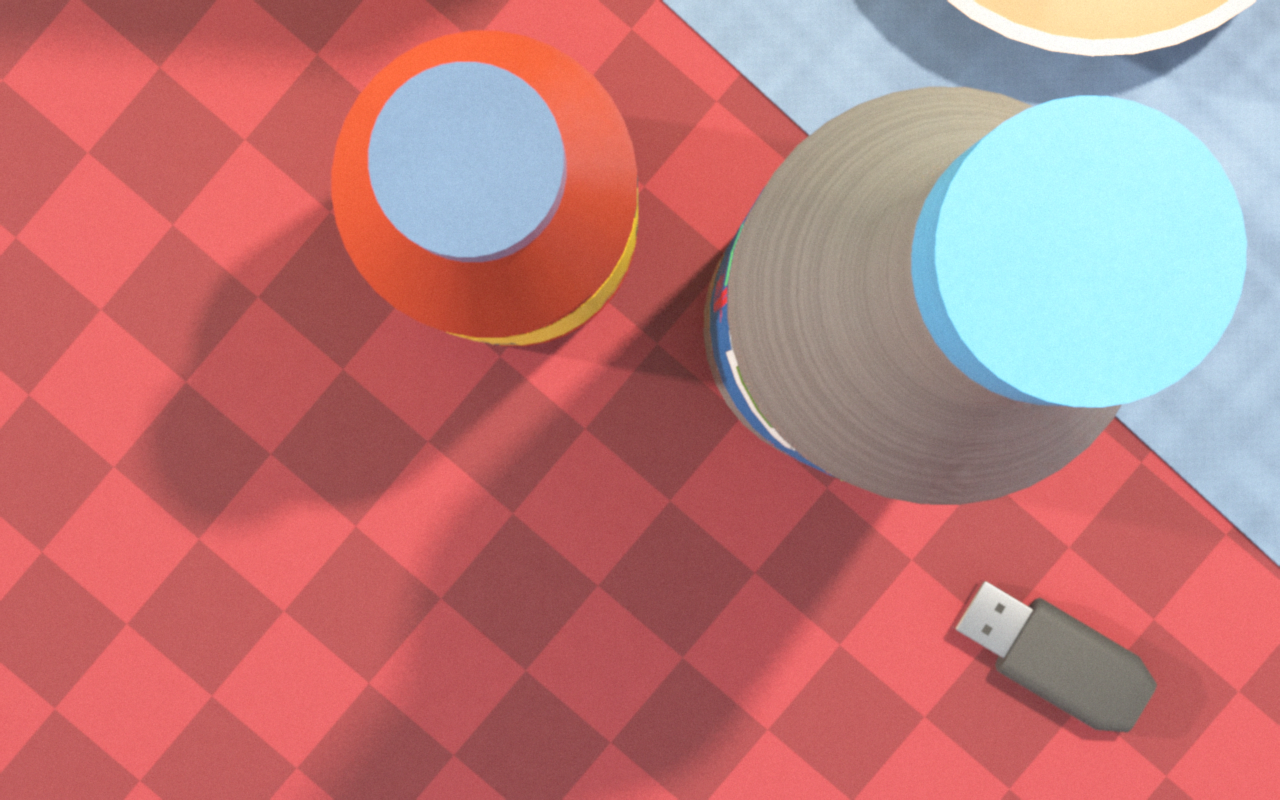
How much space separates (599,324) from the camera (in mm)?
424

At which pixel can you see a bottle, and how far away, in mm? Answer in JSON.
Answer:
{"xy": [971, 287], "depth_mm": 192}

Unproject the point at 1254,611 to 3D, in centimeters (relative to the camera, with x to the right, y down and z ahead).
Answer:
(13.1, 4.5, 42.4)

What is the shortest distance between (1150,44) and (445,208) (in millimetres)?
167

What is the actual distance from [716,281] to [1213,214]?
0.595ft

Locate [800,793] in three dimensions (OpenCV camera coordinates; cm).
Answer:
(3.4, 8.4, 42.4)

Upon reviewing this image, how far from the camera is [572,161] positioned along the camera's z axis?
0.323 meters

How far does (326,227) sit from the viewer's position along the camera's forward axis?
42.4 cm

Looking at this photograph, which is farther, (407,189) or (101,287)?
(101,287)

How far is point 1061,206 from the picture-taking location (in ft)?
0.629

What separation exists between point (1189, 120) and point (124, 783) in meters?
0.267

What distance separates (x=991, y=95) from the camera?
28.2cm

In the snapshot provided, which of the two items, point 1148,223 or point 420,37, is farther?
point 420,37

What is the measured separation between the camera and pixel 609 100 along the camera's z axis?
340 millimetres

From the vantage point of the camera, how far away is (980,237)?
0.629 ft

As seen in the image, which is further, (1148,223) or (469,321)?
(469,321)

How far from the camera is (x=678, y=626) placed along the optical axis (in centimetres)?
42.4

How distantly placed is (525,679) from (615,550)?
0.034 m
